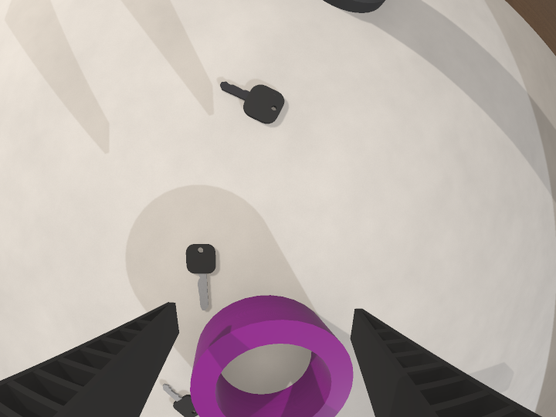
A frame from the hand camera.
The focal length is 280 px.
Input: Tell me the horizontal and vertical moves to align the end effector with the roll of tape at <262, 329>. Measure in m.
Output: Left 0.002 m and down 0.016 m.
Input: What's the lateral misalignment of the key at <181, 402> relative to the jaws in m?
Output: Left 0.073 m.
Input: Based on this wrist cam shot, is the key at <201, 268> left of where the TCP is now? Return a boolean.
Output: True
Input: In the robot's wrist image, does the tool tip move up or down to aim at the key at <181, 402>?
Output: Down.
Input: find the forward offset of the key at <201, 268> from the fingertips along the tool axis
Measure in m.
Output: 0.062 m.
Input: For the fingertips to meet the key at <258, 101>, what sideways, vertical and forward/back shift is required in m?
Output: Left 0.008 m, up 0.124 m and forward 0.083 m.
